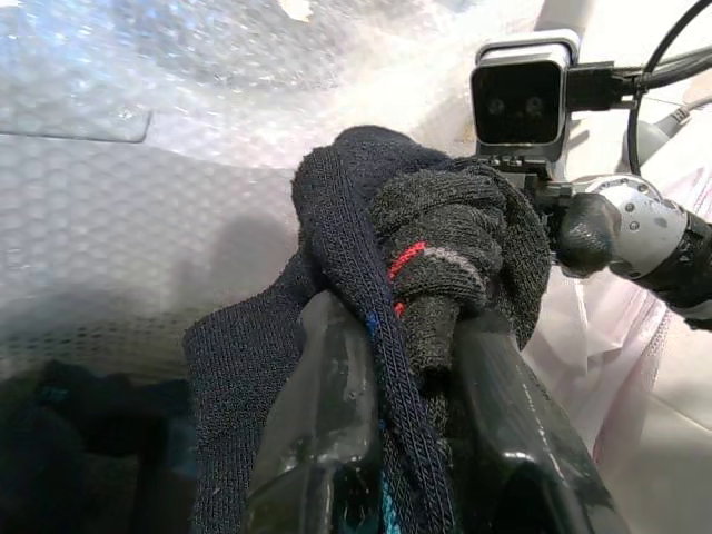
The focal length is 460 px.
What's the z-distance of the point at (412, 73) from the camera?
about 12.6 inches
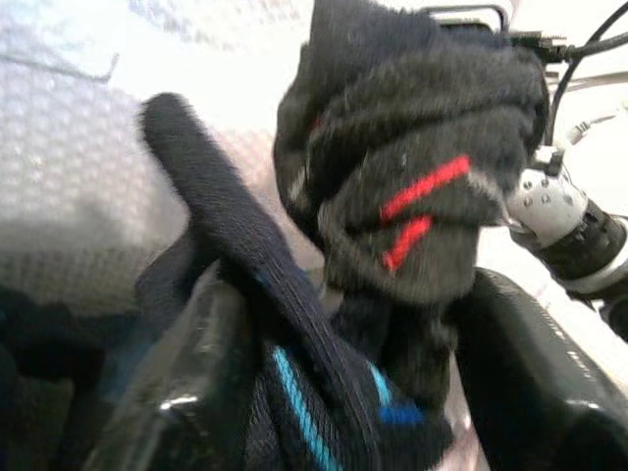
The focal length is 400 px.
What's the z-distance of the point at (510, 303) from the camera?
about 2.9 inches
